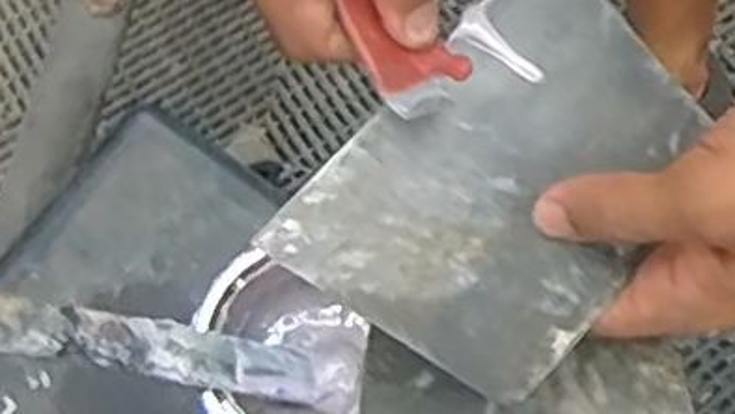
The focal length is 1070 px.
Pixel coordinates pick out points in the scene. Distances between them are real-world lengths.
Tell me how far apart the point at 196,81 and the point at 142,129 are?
1.302 feet

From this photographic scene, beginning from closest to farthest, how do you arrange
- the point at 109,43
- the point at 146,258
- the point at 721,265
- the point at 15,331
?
the point at 721,265 < the point at 15,331 < the point at 146,258 < the point at 109,43

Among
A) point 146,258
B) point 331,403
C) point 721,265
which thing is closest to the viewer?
point 721,265

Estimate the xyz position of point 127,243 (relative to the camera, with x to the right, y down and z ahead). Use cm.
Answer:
(-14.0, 2.1, 64.0)

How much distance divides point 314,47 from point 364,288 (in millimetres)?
79

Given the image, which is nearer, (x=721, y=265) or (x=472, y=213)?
(x=721, y=265)

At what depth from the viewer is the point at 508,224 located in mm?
351

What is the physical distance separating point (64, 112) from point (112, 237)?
13.4 centimetres

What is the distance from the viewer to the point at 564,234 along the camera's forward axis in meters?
0.342

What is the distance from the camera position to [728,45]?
40.33 inches

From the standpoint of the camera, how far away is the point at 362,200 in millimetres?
358

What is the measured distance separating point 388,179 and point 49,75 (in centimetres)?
43.8

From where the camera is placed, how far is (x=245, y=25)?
1.067 metres

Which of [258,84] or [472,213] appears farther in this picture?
[258,84]

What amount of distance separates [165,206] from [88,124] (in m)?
0.128

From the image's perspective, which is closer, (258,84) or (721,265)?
(721,265)

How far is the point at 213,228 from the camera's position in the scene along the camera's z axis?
64.9 cm

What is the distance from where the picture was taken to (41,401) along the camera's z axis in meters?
0.605

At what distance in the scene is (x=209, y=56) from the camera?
1051 millimetres

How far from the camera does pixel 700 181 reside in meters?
0.288

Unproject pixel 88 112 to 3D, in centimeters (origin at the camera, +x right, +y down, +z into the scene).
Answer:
(-19.0, -6.5, 73.9)

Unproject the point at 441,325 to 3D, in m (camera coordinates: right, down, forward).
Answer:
(0.024, 0.038, 0.346)

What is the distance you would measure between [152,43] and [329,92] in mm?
178
